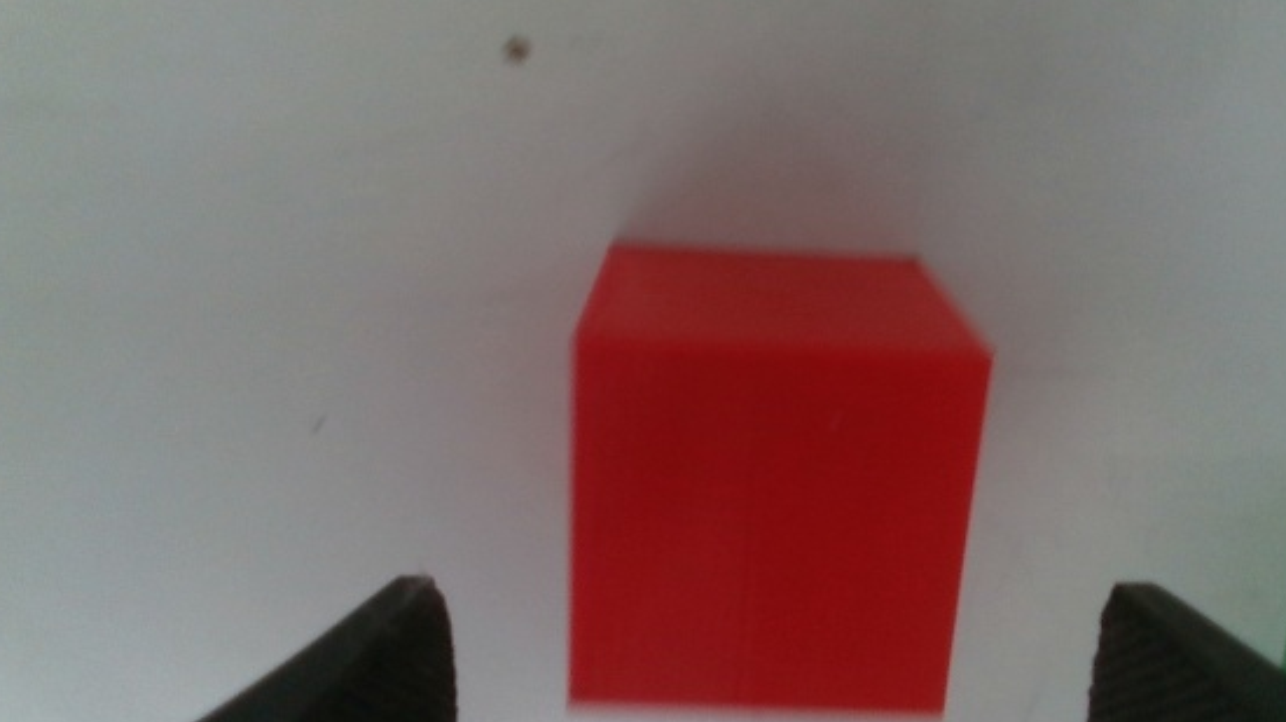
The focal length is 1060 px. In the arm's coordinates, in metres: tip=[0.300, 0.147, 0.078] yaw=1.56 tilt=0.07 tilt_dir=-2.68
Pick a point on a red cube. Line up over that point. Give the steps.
Red cube: at (772, 505)
Spot straight below the gripper: (773, 577)
Gap right in the image ≈ 0.000 m
Gap up in the image ≈ 0.010 m
Image right, in the arm's axes = (cos(yaw), sin(yaw)) = (cos(1.56), sin(1.56)) = (0.011, 1.000)
Image up, in the arm's axes = (-sin(yaw), cos(yaw)) = (-1.000, 0.011)
Move = gap right * image right + gap up * image up = 0.000 * (0.011, 1.000) + 0.010 * (-1.000, 0.011) = (-0.010, 0.000) m
Goal = tip + move = (0.300, 0.147) + (-0.010, 0.000) = (0.290, 0.147) m
Length of the move = sqrt((-0.010)^2 + 0.000^2) = 0.010 m
Lined up before the move (within 0.02 m)? 0.010 < 0.02, so yes
